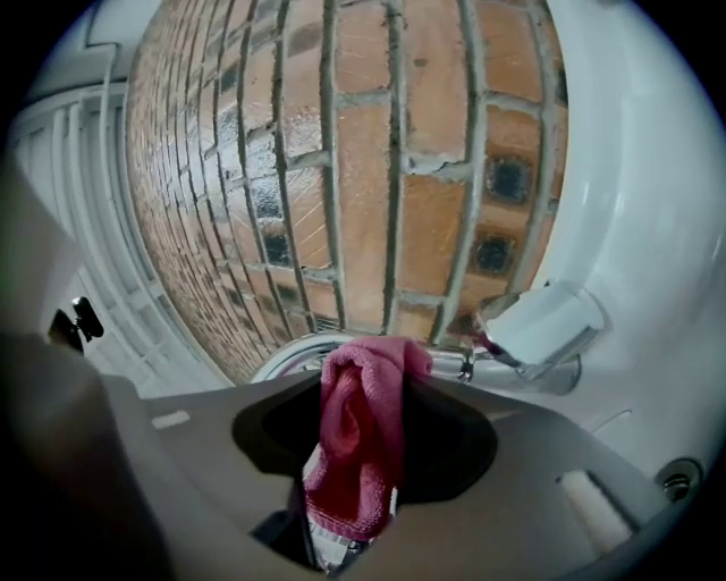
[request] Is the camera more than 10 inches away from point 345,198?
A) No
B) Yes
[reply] A
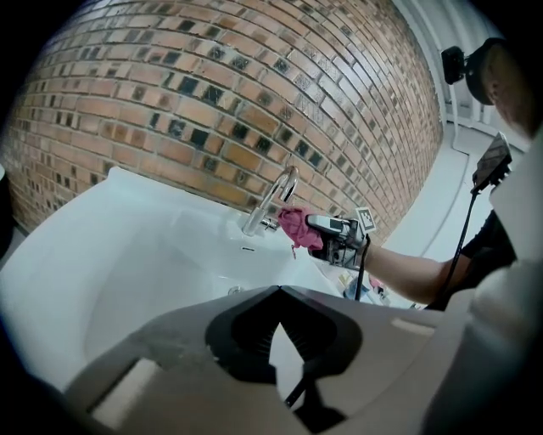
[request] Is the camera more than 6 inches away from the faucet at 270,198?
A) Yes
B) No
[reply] A
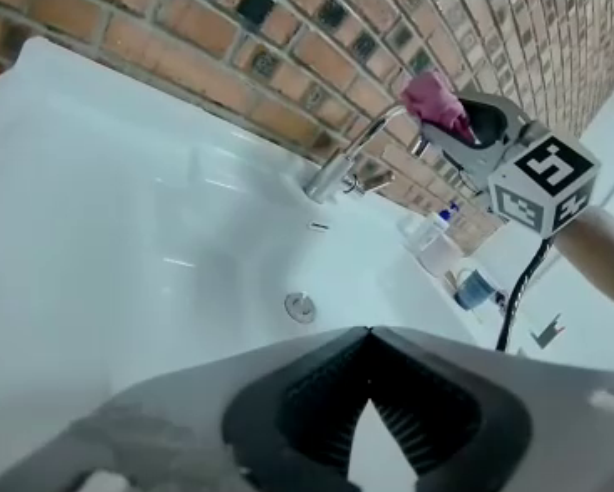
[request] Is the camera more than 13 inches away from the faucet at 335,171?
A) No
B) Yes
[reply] B
